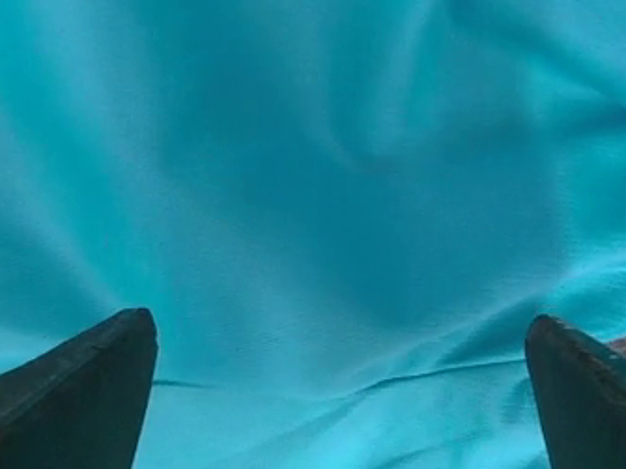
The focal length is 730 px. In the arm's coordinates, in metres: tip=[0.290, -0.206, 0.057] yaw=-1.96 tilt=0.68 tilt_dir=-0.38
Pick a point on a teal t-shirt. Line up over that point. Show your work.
Teal t-shirt: at (354, 79)
Where the gripper would land: (343, 300)
Offset right in the picture ≈ 0.001 m
Offset up in the picture ≈ 0.052 m
Picture right, in the arm's axes = (cos(yaw), sin(yaw)) = (cos(-1.96), sin(-1.96)) = (-0.379, -0.925)
Picture up, in the arm's axes = (-sin(yaw), cos(yaw)) = (0.925, -0.379)
Move = offset right * picture right + offset up * picture up = 0.001 * (-0.379, -0.925) + 0.052 * (0.925, -0.379) = (0.048, -0.021) m
Target = tip + move = (0.290, -0.206) + (0.048, -0.021) = (0.338, -0.227) m
Length of the move = sqrt(0.048^2 + (-0.021)^2) = 0.052 m
Already lined up (within 0.02 m)? 0.052 >= 0.02, so no
